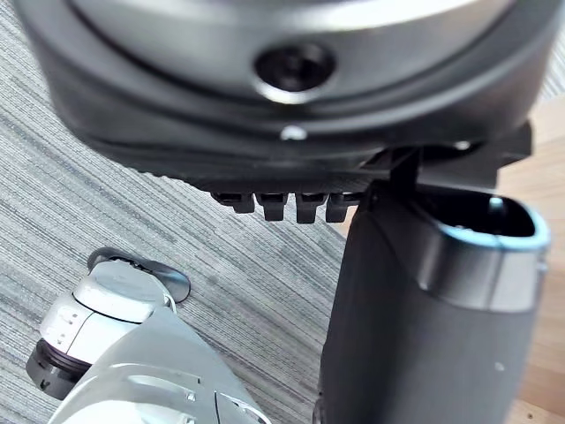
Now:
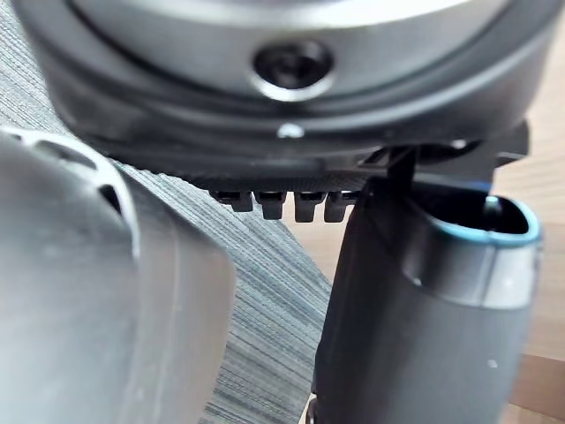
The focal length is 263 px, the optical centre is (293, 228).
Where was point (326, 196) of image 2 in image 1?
on the gripper
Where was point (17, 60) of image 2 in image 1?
hidden
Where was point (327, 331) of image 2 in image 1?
on the gripper
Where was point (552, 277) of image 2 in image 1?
out of view
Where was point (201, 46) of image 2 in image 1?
moved
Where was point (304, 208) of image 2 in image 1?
on the gripper
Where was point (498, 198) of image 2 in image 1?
on the gripper
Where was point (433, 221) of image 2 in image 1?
on the gripper
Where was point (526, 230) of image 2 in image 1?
on the gripper
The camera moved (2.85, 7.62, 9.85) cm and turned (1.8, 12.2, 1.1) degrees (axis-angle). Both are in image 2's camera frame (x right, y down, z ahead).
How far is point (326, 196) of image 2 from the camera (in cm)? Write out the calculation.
In image 1: it moves with the camera, so can't triangulate
Estimated depth ≈ 11.7 cm
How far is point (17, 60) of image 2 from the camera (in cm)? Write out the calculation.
In image 1: hidden, so can't triangulate
Estimated depth ≈ 35.9 cm
